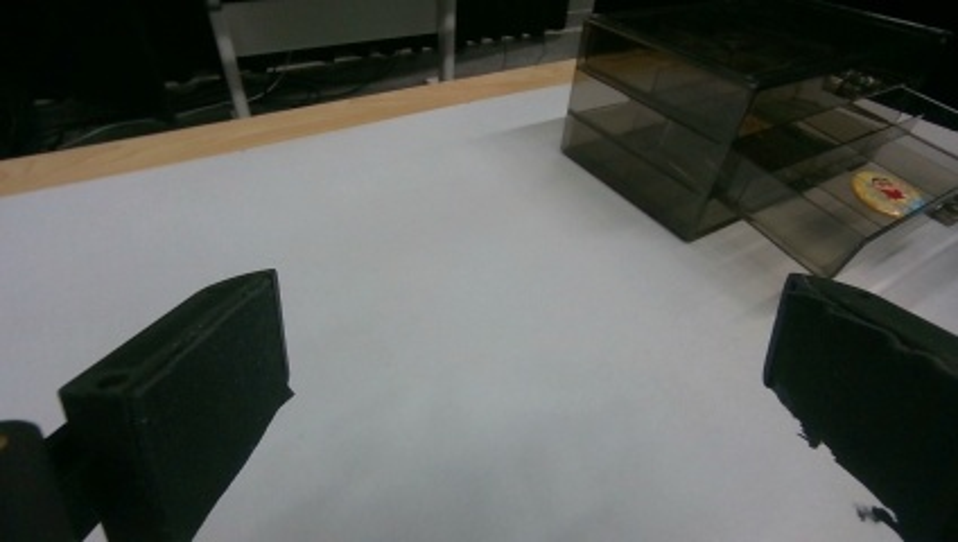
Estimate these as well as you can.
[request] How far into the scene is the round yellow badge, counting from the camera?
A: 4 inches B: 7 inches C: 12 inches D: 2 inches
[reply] C
